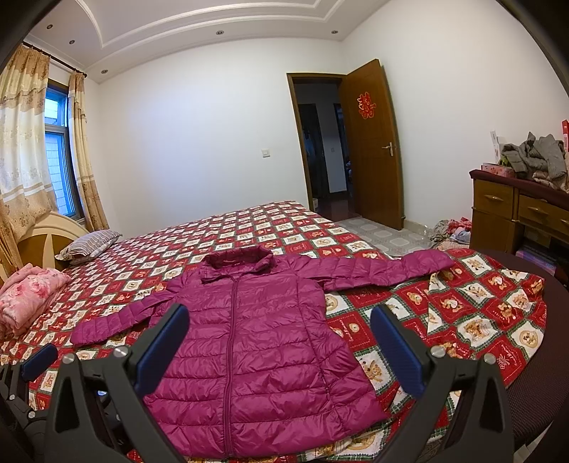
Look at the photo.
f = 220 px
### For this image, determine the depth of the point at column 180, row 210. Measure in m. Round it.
2.3

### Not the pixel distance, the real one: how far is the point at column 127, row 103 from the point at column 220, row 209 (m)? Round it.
1.9

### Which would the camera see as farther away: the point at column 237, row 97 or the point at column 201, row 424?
point at column 237, row 97

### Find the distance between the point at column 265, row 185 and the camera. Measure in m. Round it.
2.5

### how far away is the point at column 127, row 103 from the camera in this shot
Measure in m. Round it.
1.7

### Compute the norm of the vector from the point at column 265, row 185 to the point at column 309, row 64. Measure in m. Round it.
1.8

